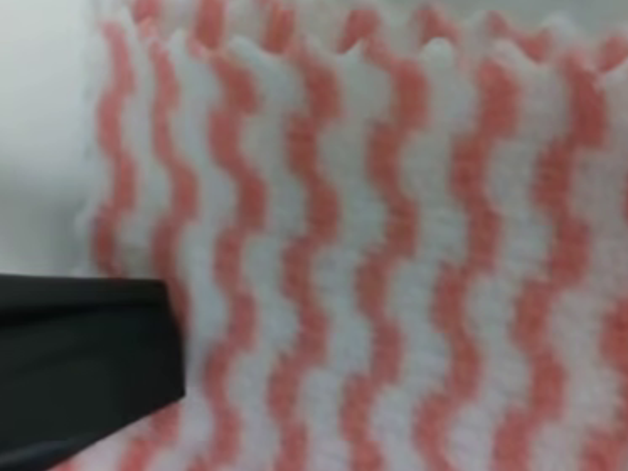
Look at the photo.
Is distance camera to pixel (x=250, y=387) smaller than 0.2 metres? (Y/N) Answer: Y
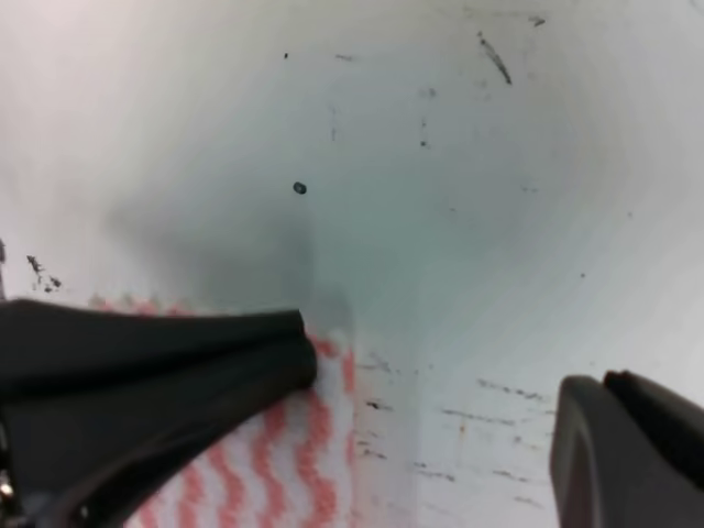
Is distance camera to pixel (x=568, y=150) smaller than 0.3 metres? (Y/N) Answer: Y
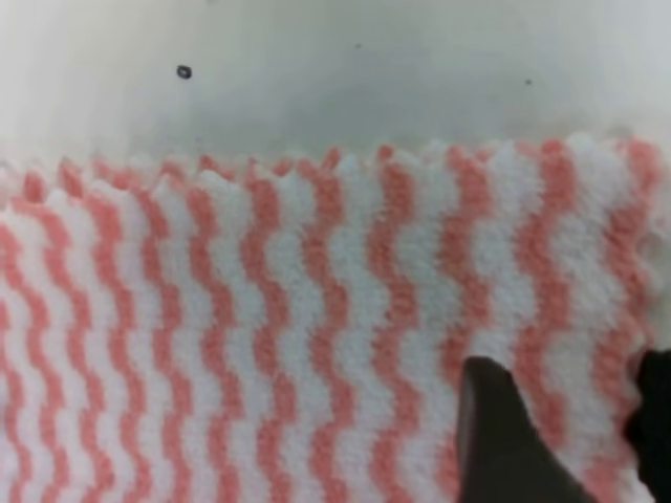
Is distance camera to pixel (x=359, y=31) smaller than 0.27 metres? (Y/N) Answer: Y
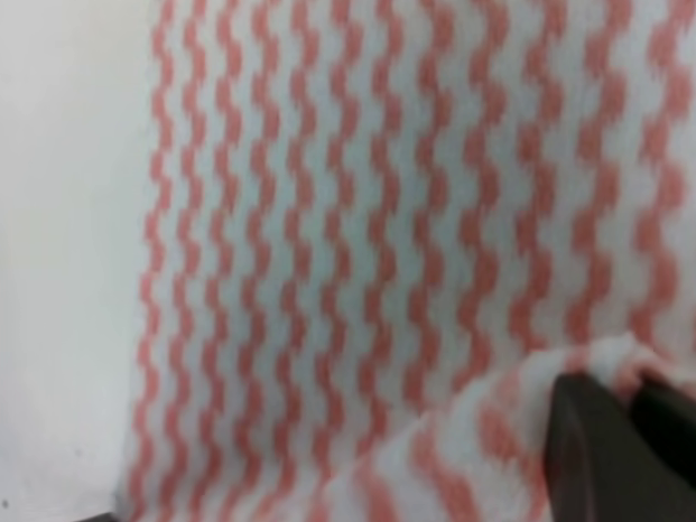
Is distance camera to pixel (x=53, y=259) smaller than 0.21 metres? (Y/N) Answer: N
